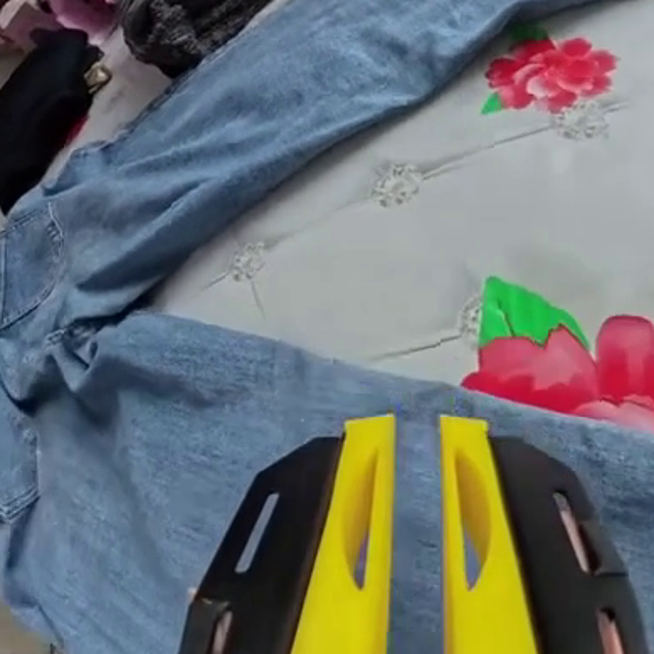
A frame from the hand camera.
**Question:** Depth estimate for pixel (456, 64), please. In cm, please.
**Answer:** 35.5 cm

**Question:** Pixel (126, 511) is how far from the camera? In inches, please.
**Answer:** 15.4 in

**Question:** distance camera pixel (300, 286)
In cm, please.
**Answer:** 37.6 cm

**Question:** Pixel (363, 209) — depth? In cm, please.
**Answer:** 36.7 cm

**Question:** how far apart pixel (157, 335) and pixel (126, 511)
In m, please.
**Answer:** 0.162 m

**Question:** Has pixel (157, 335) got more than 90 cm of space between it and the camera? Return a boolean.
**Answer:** false

